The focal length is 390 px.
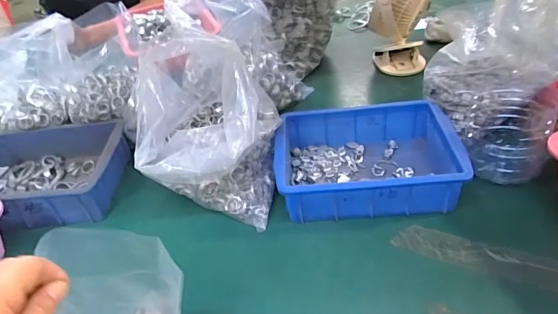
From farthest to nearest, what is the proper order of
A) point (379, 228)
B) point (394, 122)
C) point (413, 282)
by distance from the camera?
point (394, 122) → point (379, 228) → point (413, 282)

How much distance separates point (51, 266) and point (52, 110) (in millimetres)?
492

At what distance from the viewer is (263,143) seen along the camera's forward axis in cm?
56.4

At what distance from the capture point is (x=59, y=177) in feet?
2.153

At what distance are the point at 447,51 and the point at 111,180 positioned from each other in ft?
1.822

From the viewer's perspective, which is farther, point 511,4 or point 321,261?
point 511,4

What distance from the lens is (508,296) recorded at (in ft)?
1.410

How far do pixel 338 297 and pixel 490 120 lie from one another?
354 mm

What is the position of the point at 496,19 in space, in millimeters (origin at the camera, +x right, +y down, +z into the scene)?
(370, -234, 661)

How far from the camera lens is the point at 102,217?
1.910 feet

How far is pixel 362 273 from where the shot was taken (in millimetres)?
471

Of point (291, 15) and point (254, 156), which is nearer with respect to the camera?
point (254, 156)

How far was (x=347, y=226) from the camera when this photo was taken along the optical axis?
0.522 m

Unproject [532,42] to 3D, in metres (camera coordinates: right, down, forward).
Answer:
(0.396, -0.179, 0.607)

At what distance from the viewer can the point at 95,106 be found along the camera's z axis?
65.5cm

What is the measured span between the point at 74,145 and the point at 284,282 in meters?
0.495

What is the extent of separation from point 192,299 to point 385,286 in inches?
8.76

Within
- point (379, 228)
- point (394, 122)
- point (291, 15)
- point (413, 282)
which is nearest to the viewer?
point (413, 282)

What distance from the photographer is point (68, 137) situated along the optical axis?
2.362 feet

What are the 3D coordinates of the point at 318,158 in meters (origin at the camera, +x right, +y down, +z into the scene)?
(0.061, 0.003, 0.616)

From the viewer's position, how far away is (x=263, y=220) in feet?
1.766

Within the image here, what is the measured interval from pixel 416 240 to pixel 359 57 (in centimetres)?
54.1

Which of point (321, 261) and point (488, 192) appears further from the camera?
point (488, 192)
